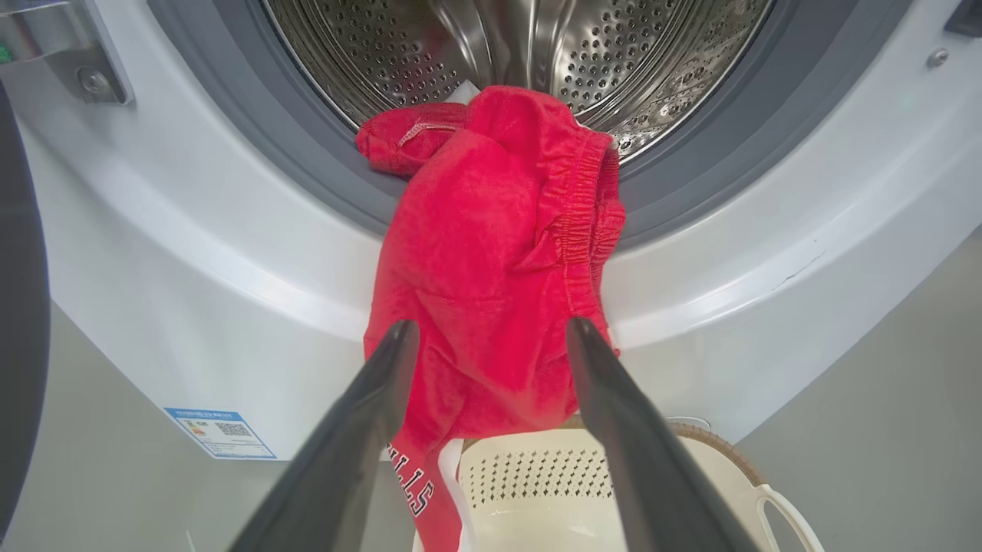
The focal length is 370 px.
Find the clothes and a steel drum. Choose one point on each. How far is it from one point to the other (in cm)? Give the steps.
Clothes: pixel (492, 254), depth ~ 19.8 cm
Steel drum: pixel (536, 45), depth ~ 46.4 cm
Gap across the image ~ 27.6 cm
Depth gap = 46.4 - 19.8 = 26.6 cm
Total distance = sqrt(gap across the image**2 + depth gap**2) = sqrt(27.6**2 + 26.6**2) = 38.3 cm
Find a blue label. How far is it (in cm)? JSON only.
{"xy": [219, 430], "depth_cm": 38.2}
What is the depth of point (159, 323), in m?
0.26
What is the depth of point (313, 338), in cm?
27.4
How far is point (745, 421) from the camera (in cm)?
37.6
